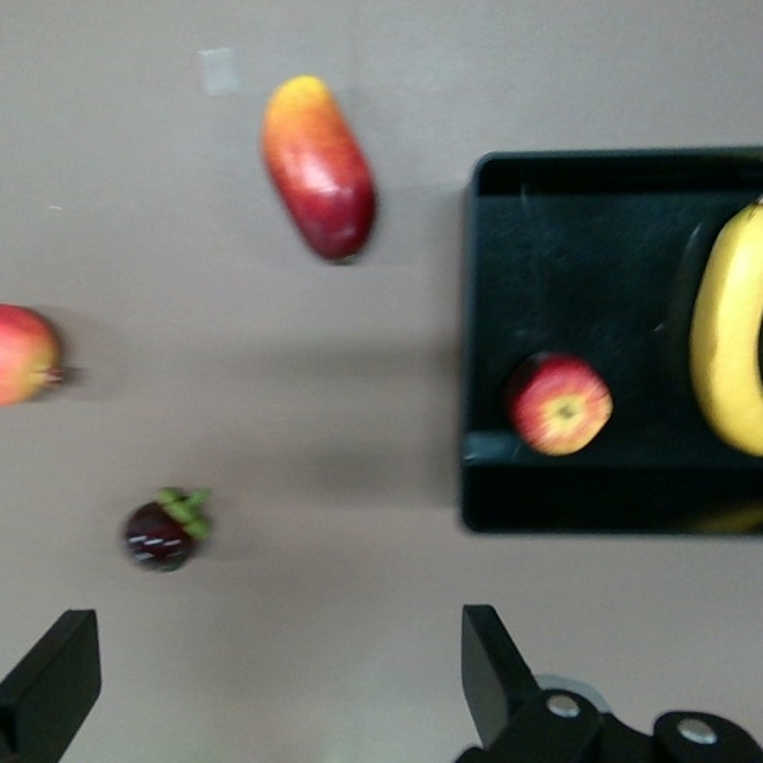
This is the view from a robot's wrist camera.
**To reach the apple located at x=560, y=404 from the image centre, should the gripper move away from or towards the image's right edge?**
towards

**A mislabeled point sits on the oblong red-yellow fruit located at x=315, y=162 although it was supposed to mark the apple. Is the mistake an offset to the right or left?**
left

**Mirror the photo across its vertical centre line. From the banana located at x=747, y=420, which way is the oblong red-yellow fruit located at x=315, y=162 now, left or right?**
right

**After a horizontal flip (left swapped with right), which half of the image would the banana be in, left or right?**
left

